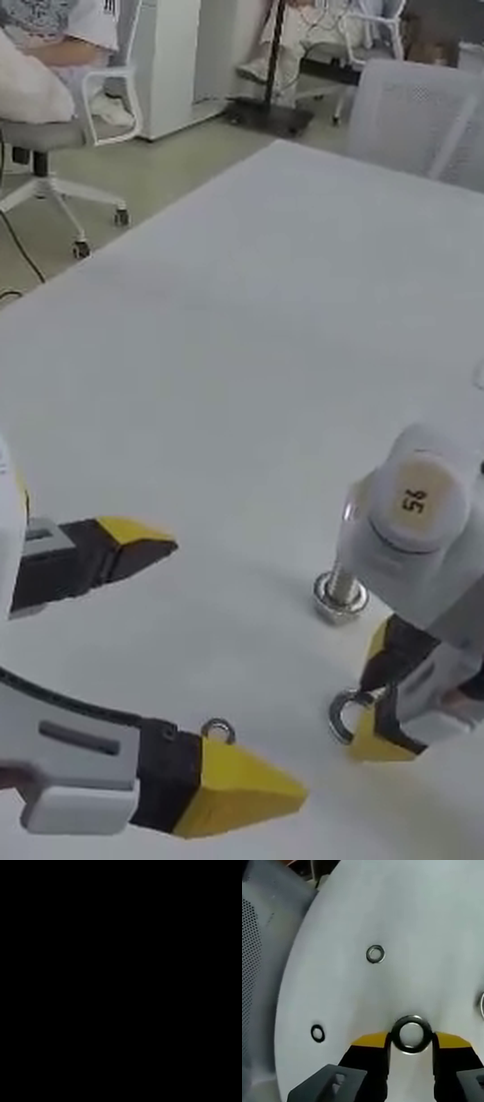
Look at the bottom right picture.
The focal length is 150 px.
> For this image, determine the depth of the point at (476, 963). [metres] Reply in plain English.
The point at (476, 963) is at a depth of 0.11 metres.
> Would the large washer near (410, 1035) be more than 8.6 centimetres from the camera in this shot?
Yes.
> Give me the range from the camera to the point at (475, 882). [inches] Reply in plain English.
Relative to the camera, the point at (475, 882) sits at a depth of 5 inches.
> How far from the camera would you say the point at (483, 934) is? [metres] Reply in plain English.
The depth of the point at (483, 934) is 0.11 metres.
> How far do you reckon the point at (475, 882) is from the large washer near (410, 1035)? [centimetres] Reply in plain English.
distance from the point at (475, 882) to the large washer near (410, 1035) is roughly 20 centimetres
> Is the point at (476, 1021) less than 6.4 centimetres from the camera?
No.
